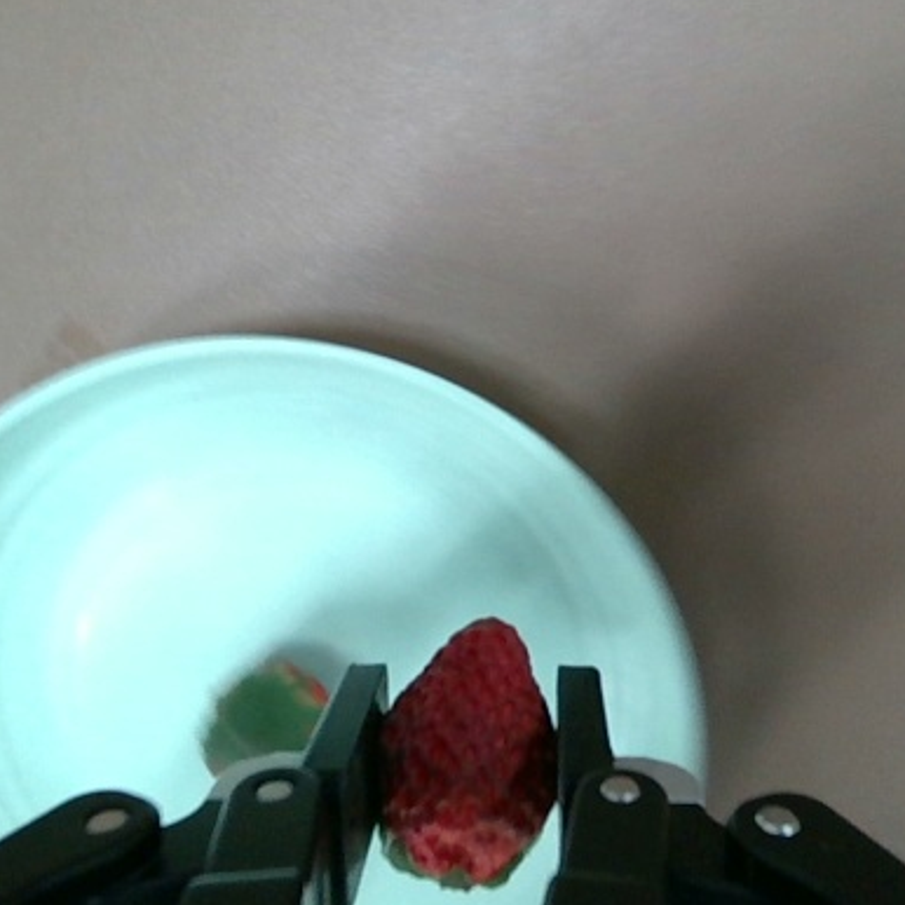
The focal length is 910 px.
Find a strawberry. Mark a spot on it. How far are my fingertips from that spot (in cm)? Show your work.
Where the fingertips would meet: at (468, 719), depth ≈ 16.4 cm
Strawberry: at (467, 735), depth ≈ 13.8 cm
Ahead = object depth - fingertip depth = 13.8 - 16.4 = -2.6 cm
Right of the fingertips ≈ 0.2 cm
Down from the fingertips ≈ -0.7 cm
Distance = sqrt(ahead^2 + right^2 + down^2) = sqrt((-2.6)^2 + 0.2^2 + (-0.7)^2) = 2.7 cm
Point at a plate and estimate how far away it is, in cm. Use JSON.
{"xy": [198, 507], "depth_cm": 22.3}
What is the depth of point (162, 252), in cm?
21.6
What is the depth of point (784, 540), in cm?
22.7
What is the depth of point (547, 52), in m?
0.206
